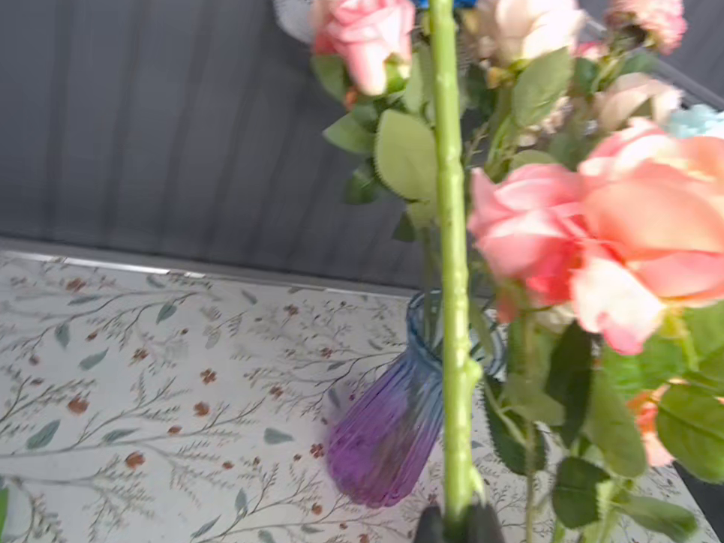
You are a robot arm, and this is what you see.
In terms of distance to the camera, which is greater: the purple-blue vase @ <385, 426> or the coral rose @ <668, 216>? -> The purple-blue vase
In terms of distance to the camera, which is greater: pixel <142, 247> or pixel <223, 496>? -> Pixel <142, 247>
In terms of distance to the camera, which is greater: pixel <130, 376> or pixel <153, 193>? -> Pixel <153, 193>
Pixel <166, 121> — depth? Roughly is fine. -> 60 cm
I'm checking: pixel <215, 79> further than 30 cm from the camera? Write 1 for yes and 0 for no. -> 1
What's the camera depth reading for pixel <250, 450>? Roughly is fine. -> 56 cm
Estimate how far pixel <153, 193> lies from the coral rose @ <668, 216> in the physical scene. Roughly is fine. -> 62 cm
